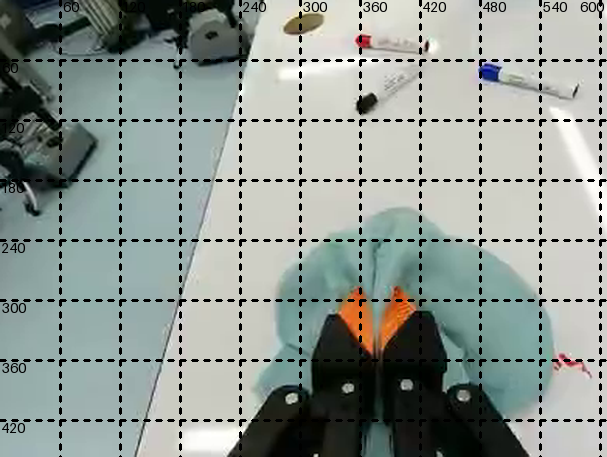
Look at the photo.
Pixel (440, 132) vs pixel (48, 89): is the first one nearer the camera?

Yep

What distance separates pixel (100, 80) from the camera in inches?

115.9 inches

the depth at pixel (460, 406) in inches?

4.4 inches

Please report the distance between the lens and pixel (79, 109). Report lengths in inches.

107.7 inches

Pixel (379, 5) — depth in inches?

25.7 inches

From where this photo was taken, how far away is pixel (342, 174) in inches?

16.1 inches

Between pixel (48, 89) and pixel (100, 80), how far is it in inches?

14.8 inches

